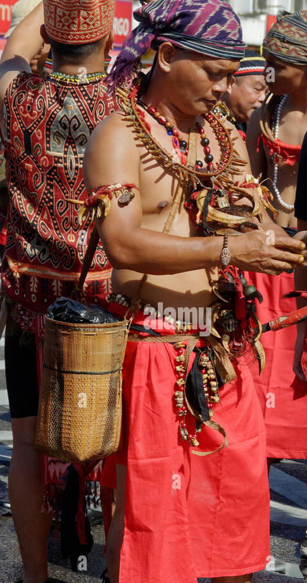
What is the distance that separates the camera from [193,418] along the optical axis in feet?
10.2

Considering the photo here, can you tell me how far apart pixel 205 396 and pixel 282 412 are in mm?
1759

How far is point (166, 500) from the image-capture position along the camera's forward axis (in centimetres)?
307

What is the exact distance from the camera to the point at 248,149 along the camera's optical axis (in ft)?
16.6

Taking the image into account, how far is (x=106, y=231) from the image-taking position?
9.59 feet

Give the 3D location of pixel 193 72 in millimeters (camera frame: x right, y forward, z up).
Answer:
(119, 3082, 651)

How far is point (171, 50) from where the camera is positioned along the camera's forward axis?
3088 mm

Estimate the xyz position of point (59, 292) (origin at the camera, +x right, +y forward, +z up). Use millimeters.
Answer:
(-335, 3641, -5)

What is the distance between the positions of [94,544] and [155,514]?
4.96 feet

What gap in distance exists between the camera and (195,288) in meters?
3.18

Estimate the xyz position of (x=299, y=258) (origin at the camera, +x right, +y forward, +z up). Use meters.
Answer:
(0.41, 2.89, 0.09)

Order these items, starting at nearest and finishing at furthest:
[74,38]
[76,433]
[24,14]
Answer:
[76,433] → [74,38] → [24,14]

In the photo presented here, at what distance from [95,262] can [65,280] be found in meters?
0.13

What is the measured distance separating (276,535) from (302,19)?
2.45 m

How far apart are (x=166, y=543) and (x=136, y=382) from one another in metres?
0.50

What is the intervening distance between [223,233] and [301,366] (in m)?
0.72

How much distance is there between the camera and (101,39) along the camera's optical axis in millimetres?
3666

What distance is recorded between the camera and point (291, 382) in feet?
15.6

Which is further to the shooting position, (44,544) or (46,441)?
(44,544)

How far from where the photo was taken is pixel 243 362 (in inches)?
128

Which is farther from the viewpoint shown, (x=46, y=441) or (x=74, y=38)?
(x=74, y=38)

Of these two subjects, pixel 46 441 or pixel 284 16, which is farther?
pixel 284 16

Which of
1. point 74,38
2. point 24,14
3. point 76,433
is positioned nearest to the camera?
point 76,433
